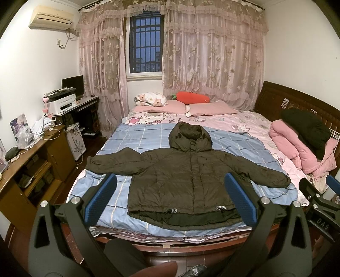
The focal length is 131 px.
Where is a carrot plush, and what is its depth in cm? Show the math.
Position in the image: (191, 98)
Edge pixels: (173, 96), (209, 102)
Size in pixels = √((209 − 173)² + (102 − 96)²) = 36 px
Real size ≈ 53.1 cm
Distance from the camera = focal length × real size ÷ size in pixels = 131 × 53.1 ÷ 36 = 193.2 cm
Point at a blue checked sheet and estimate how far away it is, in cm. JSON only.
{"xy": [140, 136], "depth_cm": 108.6}
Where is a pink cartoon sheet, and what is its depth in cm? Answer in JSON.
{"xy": [251, 121], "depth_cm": 142.2}
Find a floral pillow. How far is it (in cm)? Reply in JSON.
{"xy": [152, 98], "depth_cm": 158.9}
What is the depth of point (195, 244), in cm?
50.3
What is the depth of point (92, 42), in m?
1.415
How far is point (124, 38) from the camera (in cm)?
152.7
